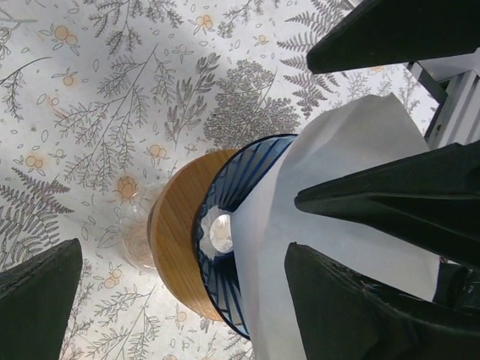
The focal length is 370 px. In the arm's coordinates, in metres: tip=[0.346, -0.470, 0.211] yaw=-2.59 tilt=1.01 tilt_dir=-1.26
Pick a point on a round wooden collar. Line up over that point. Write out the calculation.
Round wooden collar: pixel (180, 198)
Spot straight below the gripper: (151, 249)
Error right in the picture: about 0.015 m
Error up in the picture: about 0.027 m
Picture right, in the arm's axes = (cos(yaw), sin(yaw)) = (cos(-2.59), sin(-2.59)) = (-0.852, -0.524)
Picture up, in the arm's axes = (-sin(yaw), cos(yaw)) = (0.524, -0.852)
Move = error right * picture right + error up * picture up = 0.015 * (-0.852, -0.524) + 0.027 * (0.524, -0.852) = (0.001, -0.031) m
Target = tip + move = (0.346, -0.470) + (0.001, -0.031) = (0.347, -0.501) m
Distance to move = sqrt(0.001^2 + (-0.031)^2) = 0.031 m
Lined up before moving (within 0.02 m)? 0.031 >= 0.02, so no
